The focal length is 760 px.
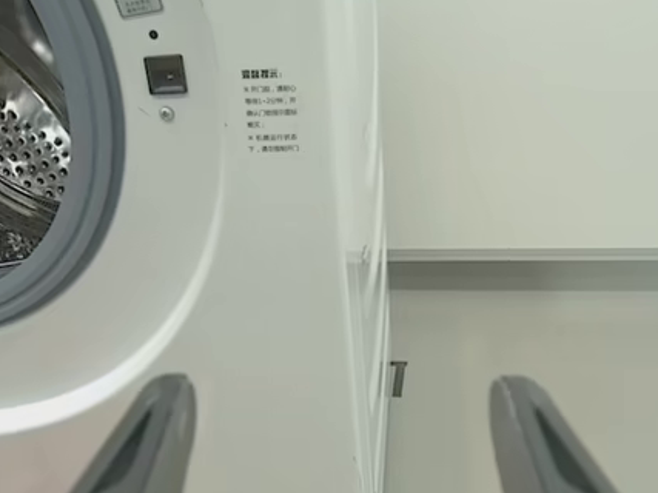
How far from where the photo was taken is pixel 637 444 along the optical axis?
787 mm

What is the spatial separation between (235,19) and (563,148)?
70.5 centimetres

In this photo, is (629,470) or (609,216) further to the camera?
(609,216)

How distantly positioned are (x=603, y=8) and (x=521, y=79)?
0.385 feet

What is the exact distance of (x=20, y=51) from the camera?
74.1 centimetres

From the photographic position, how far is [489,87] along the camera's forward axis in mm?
970

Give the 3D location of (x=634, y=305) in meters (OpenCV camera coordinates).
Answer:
(0.419, 0.083, 1.052)

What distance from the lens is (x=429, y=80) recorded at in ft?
3.201

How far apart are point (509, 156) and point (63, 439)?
2.292 feet

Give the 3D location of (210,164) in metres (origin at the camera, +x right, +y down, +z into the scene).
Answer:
(-0.066, -0.045, 0.429)

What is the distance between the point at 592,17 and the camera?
3.013 feet

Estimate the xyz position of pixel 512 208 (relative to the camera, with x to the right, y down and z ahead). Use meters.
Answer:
(0.246, -0.049, 1.041)

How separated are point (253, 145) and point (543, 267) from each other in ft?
2.810

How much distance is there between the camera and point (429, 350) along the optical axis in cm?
97.2

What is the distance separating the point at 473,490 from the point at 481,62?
516 millimetres

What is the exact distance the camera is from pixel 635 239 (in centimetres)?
103.8

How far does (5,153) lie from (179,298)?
43.3 cm

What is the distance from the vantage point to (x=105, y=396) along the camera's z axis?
483 millimetres

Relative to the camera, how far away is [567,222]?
3.412 feet
